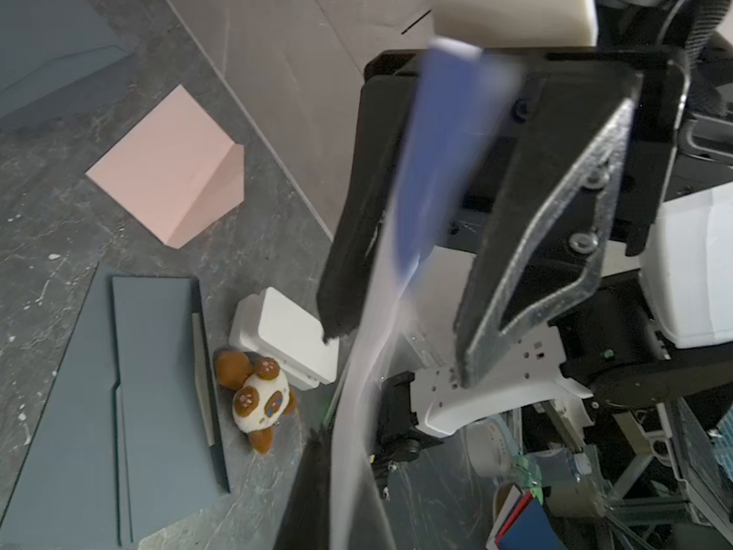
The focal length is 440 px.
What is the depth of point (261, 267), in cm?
62.5
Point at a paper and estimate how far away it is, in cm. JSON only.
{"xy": [171, 173], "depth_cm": 56.2}
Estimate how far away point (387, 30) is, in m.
0.678
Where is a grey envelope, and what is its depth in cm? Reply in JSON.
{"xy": [23, 48], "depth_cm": 47.3}
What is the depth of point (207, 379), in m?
0.484
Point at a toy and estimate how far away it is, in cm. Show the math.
Location: (257, 382)
Edge pixels: (232, 407), (288, 383)
Apparent span = sqrt((288 - 232)^2 + (407 - 383)^2) = 61 px
True span ≈ 6.9 cm
Depth = focal length * true span / apparent span = 440 * 6.9 / 61 = 49.8 cm
